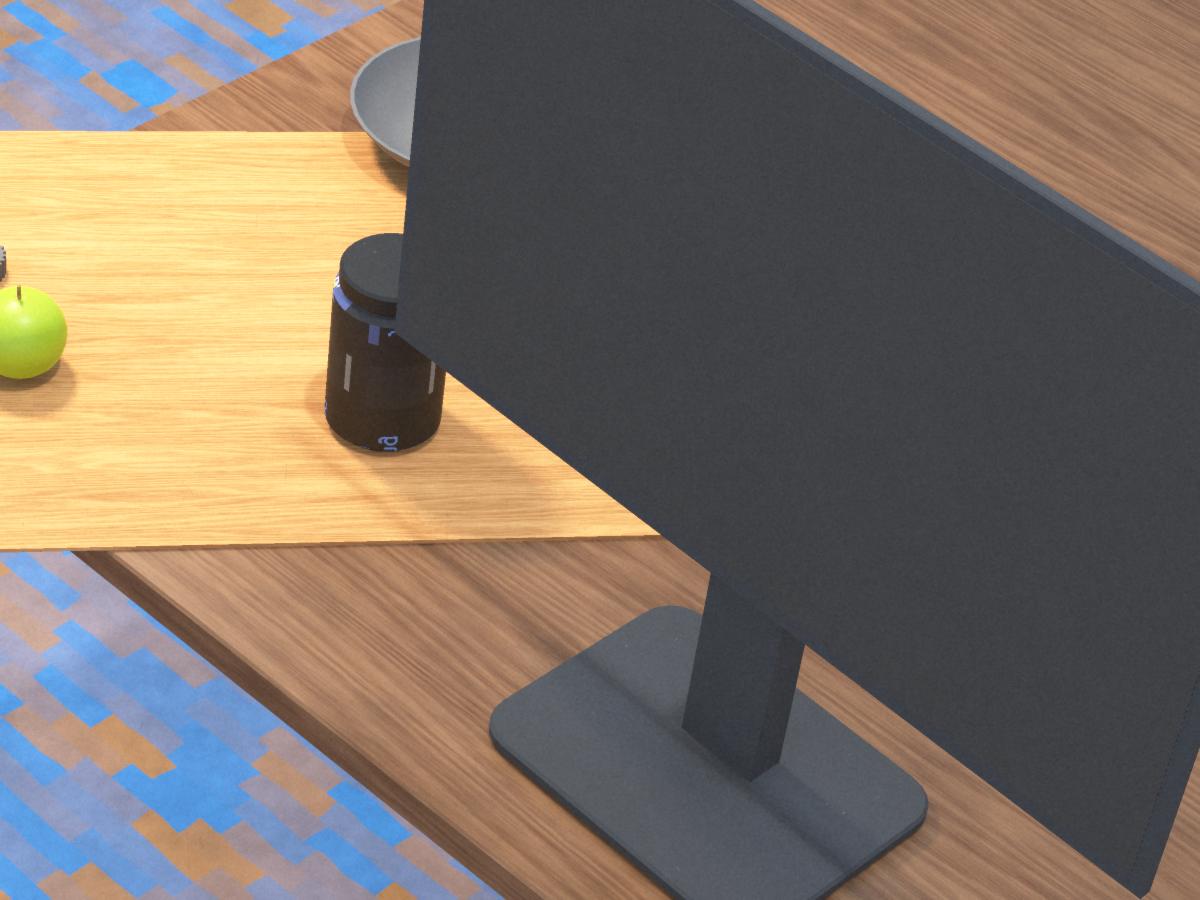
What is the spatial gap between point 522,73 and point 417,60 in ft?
2.042

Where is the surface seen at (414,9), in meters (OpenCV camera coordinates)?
(-0.141, -0.334, 2.360)

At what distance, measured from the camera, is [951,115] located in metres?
2.335

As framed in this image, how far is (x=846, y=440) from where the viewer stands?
1.583 m

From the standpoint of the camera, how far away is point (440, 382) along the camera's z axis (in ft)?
6.417

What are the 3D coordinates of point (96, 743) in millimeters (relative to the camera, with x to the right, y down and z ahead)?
(-476, 278, 2942)

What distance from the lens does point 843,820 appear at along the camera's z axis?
1769mm

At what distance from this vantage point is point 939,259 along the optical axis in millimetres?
1480

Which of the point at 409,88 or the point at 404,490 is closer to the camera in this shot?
the point at 404,490

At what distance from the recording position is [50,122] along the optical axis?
12.052 feet

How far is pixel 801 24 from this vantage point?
94.70 inches

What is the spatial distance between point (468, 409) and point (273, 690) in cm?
27.7

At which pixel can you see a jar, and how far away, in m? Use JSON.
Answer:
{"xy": [376, 360], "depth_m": 1.916}

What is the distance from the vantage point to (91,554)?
189.6 centimetres

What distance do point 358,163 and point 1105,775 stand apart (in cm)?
85.9

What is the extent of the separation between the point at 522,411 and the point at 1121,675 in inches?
16.58

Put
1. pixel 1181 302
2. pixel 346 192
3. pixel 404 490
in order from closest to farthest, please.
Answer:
pixel 1181 302 < pixel 404 490 < pixel 346 192

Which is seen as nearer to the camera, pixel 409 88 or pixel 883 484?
pixel 883 484
